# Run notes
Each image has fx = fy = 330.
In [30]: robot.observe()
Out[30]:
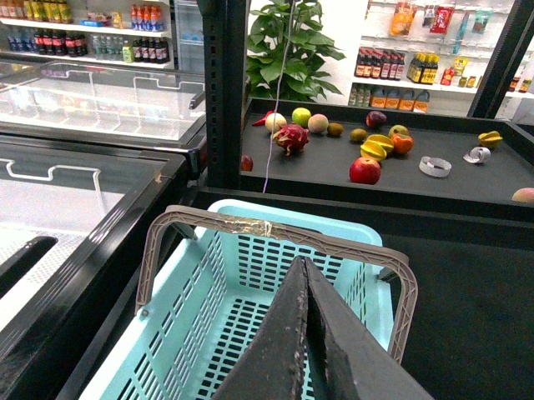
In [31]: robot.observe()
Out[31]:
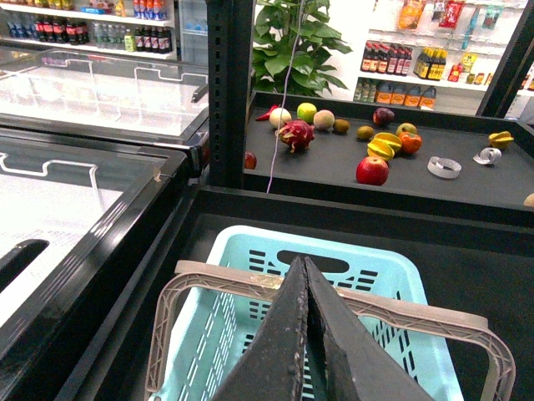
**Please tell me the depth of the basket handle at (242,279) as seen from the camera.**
26.9 cm

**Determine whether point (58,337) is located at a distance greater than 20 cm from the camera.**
yep

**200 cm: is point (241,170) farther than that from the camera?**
nope

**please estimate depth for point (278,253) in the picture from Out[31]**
53.3 cm

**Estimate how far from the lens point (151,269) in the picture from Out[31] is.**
59.6 cm

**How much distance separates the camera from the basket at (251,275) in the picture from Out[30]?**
64.5 cm

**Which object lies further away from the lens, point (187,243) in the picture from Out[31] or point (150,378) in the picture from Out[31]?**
point (187,243) in the picture from Out[31]

